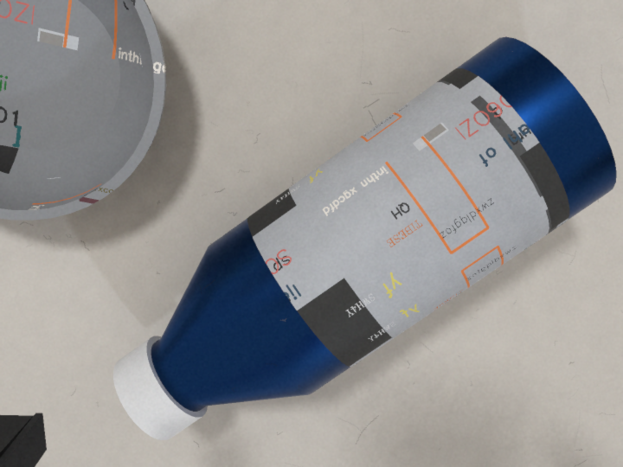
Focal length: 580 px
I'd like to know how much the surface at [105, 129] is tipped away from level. Around 36°
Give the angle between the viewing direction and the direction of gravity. Around 17°
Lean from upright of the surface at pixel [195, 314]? Around 34°
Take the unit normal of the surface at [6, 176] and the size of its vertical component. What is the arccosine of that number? Around 52°
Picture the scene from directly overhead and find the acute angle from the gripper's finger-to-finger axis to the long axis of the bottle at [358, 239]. Around 37°
